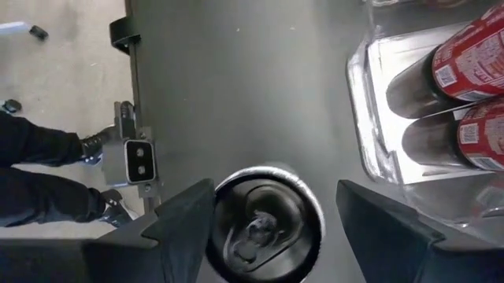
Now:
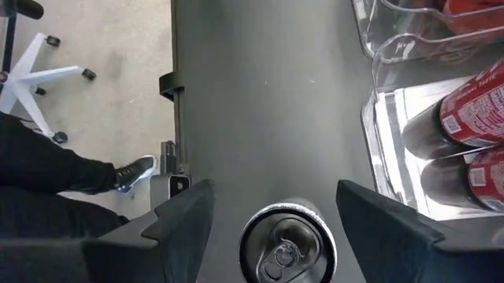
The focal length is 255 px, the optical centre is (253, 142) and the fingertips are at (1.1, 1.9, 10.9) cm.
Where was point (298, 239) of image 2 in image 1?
[276, 210]
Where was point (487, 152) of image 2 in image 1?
[481, 106]
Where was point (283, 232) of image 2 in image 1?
[257, 203]
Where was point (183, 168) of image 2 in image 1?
[144, 133]
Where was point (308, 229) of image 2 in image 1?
[288, 197]
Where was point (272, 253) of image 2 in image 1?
[244, 230]
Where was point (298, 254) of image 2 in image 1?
[277, 229]
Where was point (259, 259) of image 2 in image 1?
[227, 237]
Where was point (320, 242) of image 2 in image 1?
[304, 213]
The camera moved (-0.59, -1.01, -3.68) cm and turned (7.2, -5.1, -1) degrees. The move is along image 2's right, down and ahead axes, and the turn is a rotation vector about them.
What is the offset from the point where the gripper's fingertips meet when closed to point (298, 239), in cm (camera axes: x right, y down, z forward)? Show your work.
Same point in image 1: (276, 210)
Lens distortion: small
With the camera's turn undone = (276, 210) rotated by (-7.2, 5.1, 1) degrees = (299, 247)
Disparity in y = 247 - 239 = 8 px, too small to triangulate
Depth ≈ 14.3 cm
Right of the camera = (x - centre x) × depth / focal length = (298 - 253) × 14.3 / 255 = 2.5 cm
Down from the camera = (y - centre y) × depth / focal length = (239 - 142) × 14.3 / 255 = 5.4 cm
From the fingertips = (right, down, depth) - fingertips = (2.5, 5.4, 14.3) - (1.1, 1.9, 10.9) = (1.4, 3.5, 3.4) cm
Is that point where the fingertips would close? no
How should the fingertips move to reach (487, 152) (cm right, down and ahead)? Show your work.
Same point in image 1: (481, 106)
Lens distortion: small
With the camera's turn undone = (481, 106) rotated by (-7.2, 5.1, 1) degrees = (523, 141)
Disparity in x = 523 - 487 = 36 px
Pixels from centre = 523 - 253 = 270 px
Depth = (focal length × move right - pixels from centre × move ahead) / disparity = (255 × (-0.59) - 270 × (-3.68)) / 36 = (-150.45 - (-993.6)) / 36 = 843.15 / 36 = 23.4 cm
Right of the camera ≈ 21.8 cm
Down from the camera ≈ 0.9 cm
From the fingertips = (right, down, depth) - fingertips = (21.8, 0.9, 23.4) - (1.1, 1.9, 10.9) = (20.7, -1.0, 12.5) cm
Is that point where the fingertips would close? no
